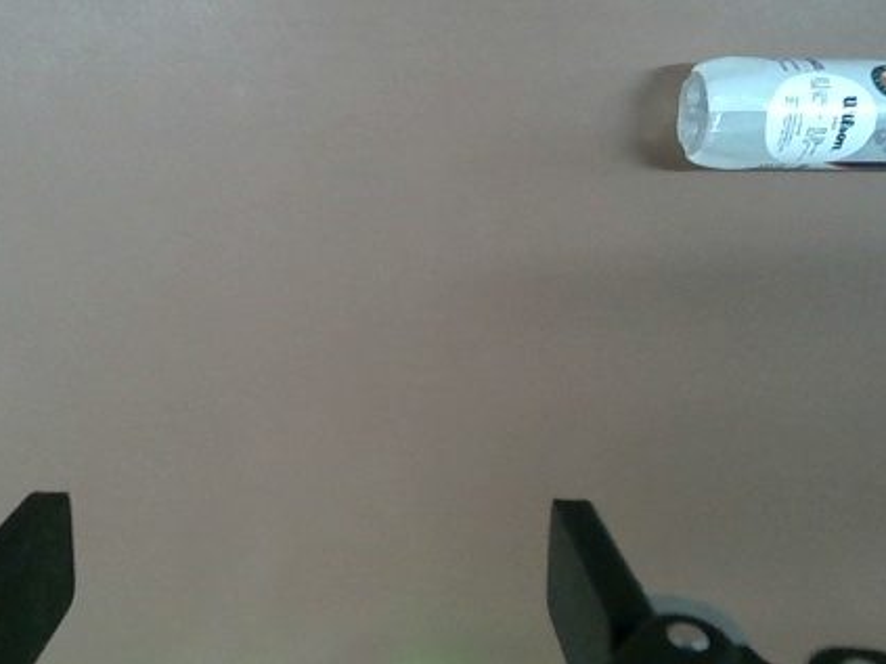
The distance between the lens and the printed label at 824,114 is 0.52 m.
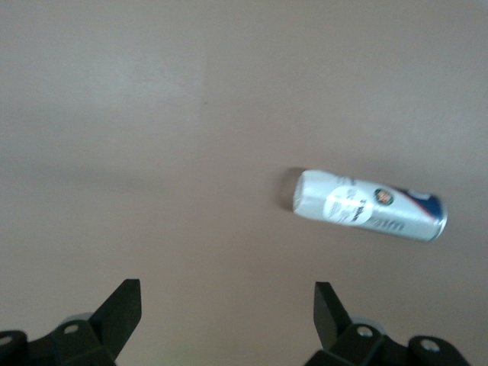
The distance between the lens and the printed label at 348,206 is 0.43 m.
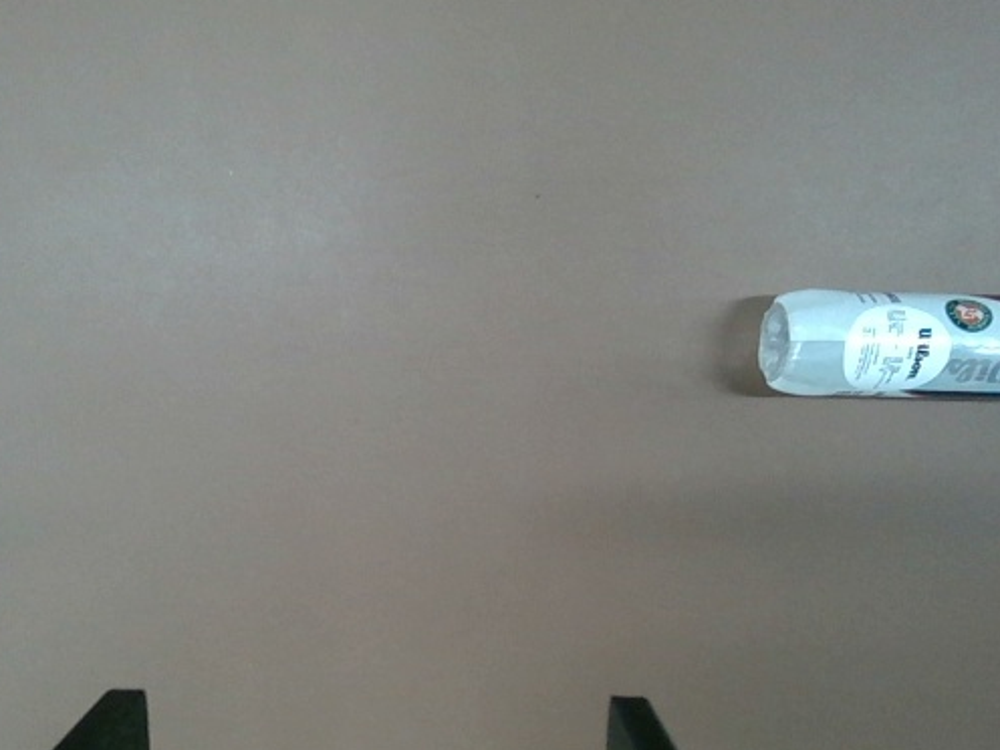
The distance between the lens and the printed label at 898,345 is 0.52 m.
